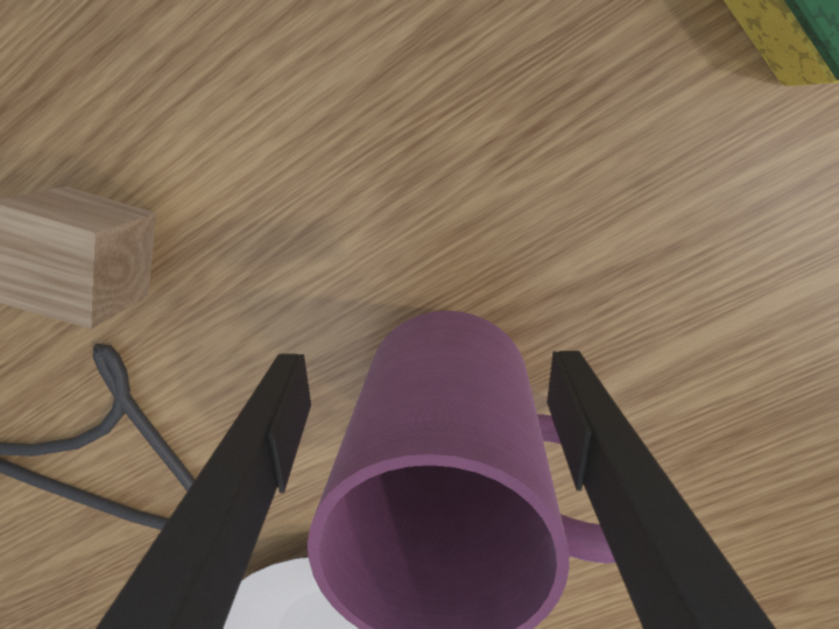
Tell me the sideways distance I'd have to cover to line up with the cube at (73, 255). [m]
0.115 meters left
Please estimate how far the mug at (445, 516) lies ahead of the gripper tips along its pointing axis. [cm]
3.7 centimeters
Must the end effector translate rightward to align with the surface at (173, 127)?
no
